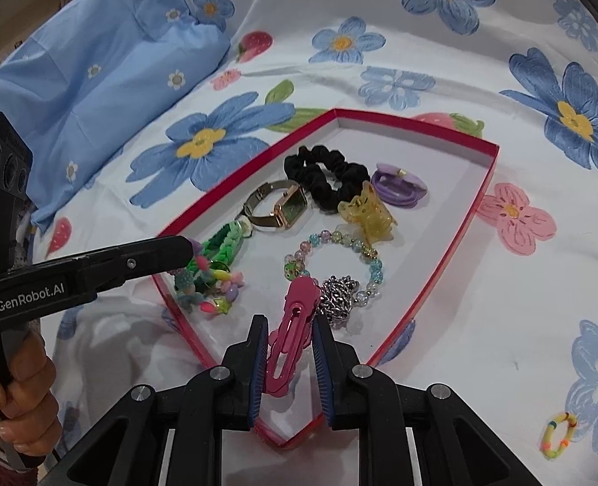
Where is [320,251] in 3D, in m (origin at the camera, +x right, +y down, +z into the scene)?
(0.016, 0.006, 0.193)

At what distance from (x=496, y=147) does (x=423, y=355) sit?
20.0 cm

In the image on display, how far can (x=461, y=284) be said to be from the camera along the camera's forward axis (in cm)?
14.7

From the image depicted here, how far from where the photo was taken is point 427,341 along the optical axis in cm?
13.0

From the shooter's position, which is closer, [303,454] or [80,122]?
[303,454]

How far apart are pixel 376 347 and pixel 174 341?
0.131 metres

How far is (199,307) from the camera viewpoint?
0.184 m

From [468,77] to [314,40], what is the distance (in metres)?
0.301

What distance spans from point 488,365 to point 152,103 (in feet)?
2.258

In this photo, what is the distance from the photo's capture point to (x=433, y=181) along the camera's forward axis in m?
0.211

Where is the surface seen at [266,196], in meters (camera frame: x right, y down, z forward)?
(-0.031, -0.046, 0.256)

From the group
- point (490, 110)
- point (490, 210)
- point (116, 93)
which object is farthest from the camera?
point (116, 93)

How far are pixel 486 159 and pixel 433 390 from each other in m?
0.234

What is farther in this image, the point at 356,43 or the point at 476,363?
the point at 356,43

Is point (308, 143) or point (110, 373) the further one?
point (308, 143)

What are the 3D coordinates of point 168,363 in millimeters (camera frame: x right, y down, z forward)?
(-79, 73, 134)

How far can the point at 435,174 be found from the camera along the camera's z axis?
21.7 centimetres

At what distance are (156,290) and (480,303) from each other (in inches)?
9.96

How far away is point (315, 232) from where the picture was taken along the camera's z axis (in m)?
0.209

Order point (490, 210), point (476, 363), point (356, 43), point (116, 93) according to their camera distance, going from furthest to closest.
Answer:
point (116, 93) → point (356, 43) → point (490, 210) → point (476, 363)

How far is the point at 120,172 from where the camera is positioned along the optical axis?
1.269 ft

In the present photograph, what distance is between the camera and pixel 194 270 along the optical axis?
0.607ft

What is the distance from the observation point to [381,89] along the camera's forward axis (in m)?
0.323
